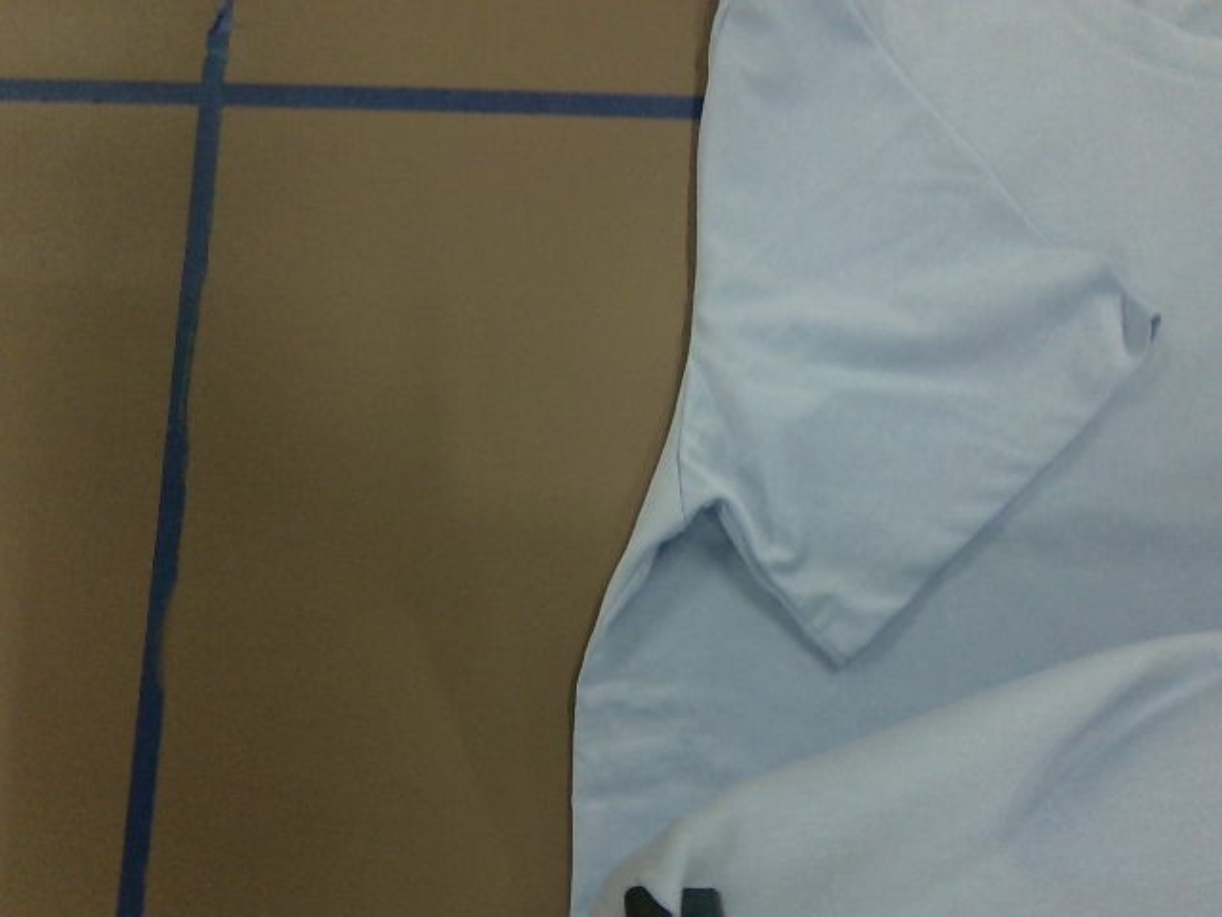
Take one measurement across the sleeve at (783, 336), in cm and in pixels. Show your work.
Real size ≈ 16.7 cm
Endpoints: (678, 442), (969, 150)
Size in pixels = √((969 - 678)² + (442 - 150)²) = 412 px
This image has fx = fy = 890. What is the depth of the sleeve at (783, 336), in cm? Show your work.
Depth = focal length · real size / size in pixels = 890 · 16.7 / 412 = 36.1 cm
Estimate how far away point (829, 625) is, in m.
0.34
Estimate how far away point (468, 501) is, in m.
0.34
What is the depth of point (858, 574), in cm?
33.9
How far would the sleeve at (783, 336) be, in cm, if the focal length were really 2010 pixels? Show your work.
Depth = focal length · real size / size in pixels = 2010 · 16.7 / 412 = 81.5 cm
